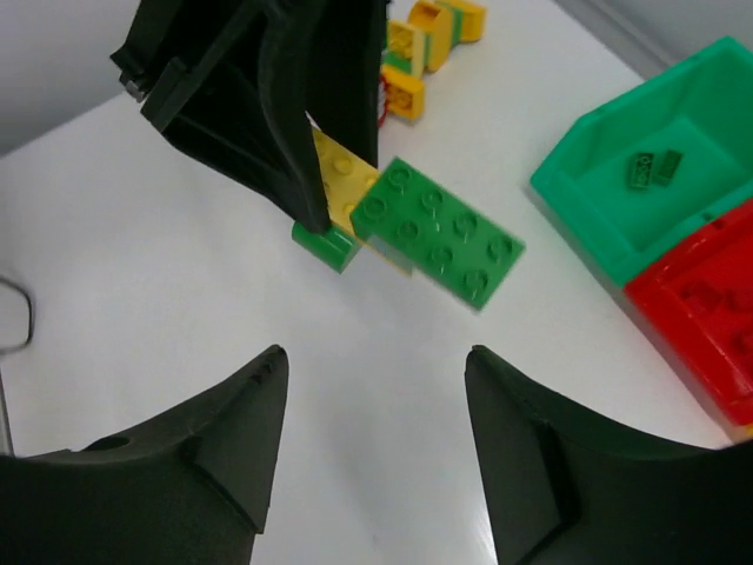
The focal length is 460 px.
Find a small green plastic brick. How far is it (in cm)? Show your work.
Pixel: (406, 211)
Edge pixels: (370, 192), (502, 280)
Apparent size = √((502 - 370)² + (280 - 192)²) = 159 px
Actual size ≈ 6.2 cm
Distance = focal length × actual size / apparent size = 460 × 6.2 / 159 = 17.9 cm
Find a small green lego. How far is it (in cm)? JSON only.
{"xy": [667, 167], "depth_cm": 40.2}
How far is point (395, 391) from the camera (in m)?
0.380
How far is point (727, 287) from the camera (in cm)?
36.3
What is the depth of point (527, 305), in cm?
39.0
